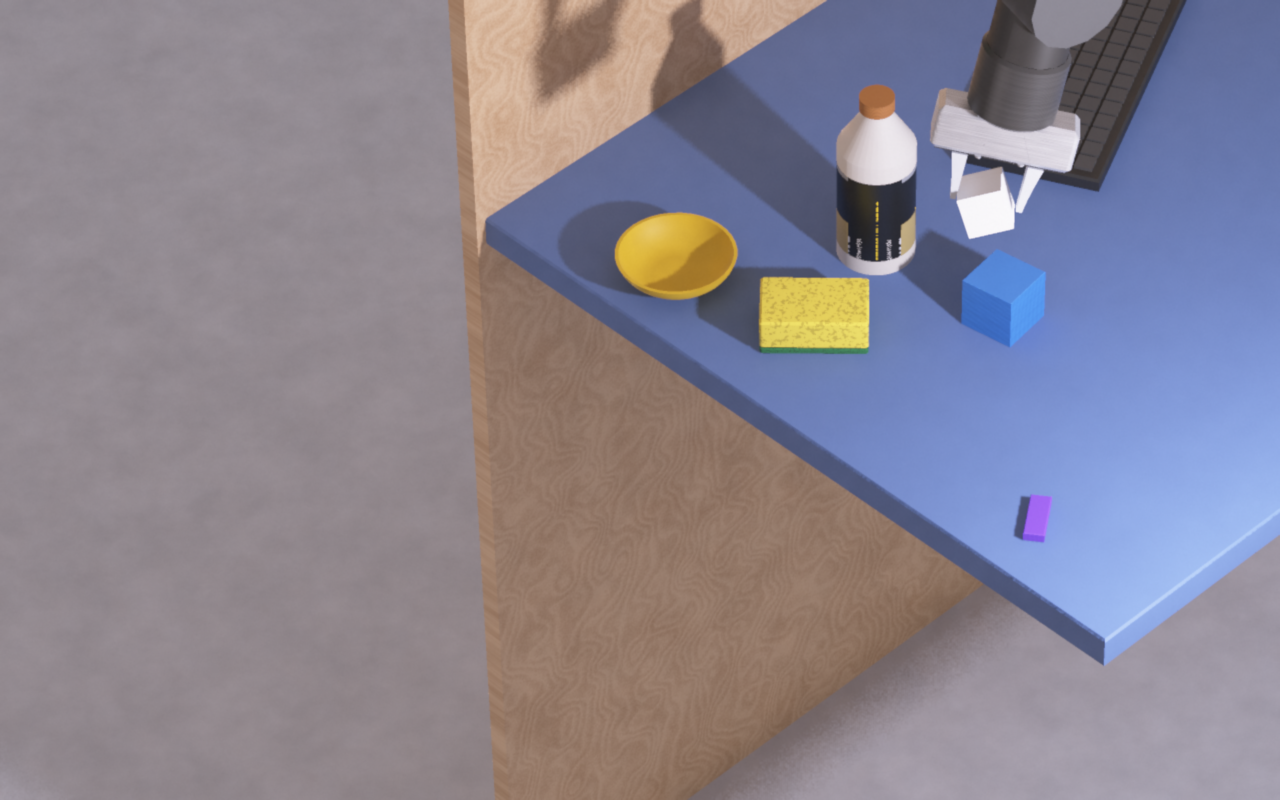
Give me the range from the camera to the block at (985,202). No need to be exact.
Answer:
About 4.4 metres.
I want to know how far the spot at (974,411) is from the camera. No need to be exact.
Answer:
About 4.7 metres.
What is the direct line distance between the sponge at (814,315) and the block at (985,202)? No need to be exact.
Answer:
About 0.3 metres.
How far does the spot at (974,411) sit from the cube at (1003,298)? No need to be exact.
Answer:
About 0.1 metres.
